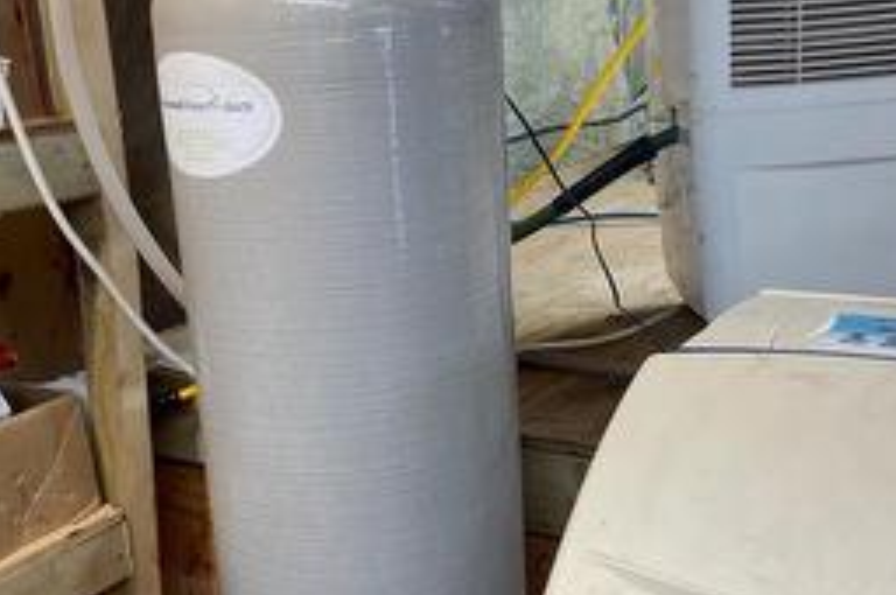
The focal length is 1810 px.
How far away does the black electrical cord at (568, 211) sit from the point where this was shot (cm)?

Estimated at 200.4 centimetres.

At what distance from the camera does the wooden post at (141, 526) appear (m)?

Close to 1.510 metres.

